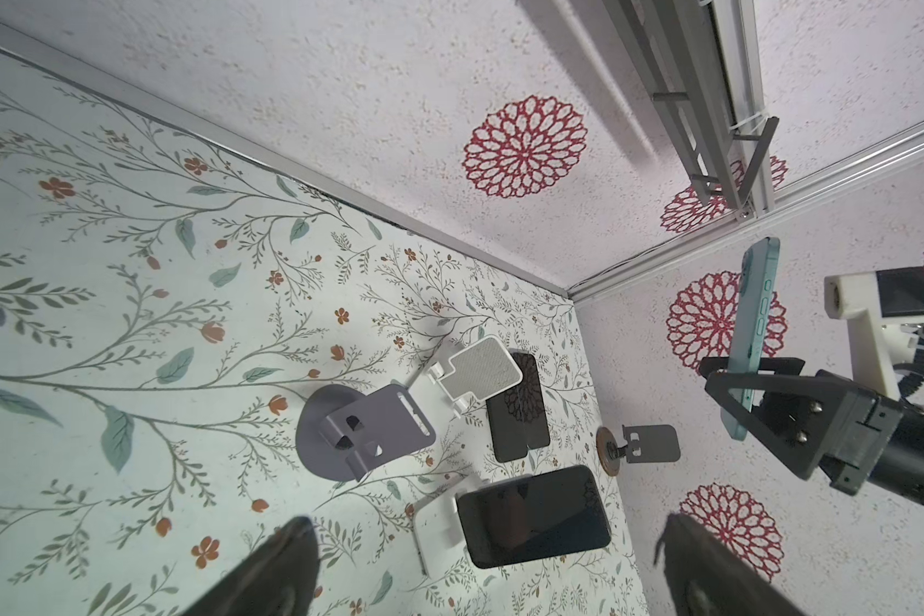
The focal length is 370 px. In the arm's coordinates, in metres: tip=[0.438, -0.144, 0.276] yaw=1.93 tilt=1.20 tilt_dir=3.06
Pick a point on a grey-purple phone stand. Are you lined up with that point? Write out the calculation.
Grey-purple phone stand: pixel (364, 427)
Where the gripper would land if lowered vertically: (188, 555)
Error right in the picture ≈ 0.076 m
Error up in the picture ≈ 0.086 m
Picture right, in the arm's axes = (cos(yaw), sin(yaw)) = (cos(1.93), sin(1.93)) = (-0.352, 0.936)
Picture up, in the arm's axes = (-sin(yaw), cos(yaw)) = (-0.936, -0.352)
Move = error right × picture right + error up × picture up = 0.076 × (-0.352, 0.936) + 0.086 × (-0.936, -0.352) = (-0.107, 0.041) m
New position = tip + move = (0.438, -0.144) + (-0.107, 0.041) = (0.331, -0.103) m
Distance to move = √((-0.107)² + 0.041²) = 0.115 m
Lined up (within 0.02 m)? 0.115 ≥ 0.02, so no
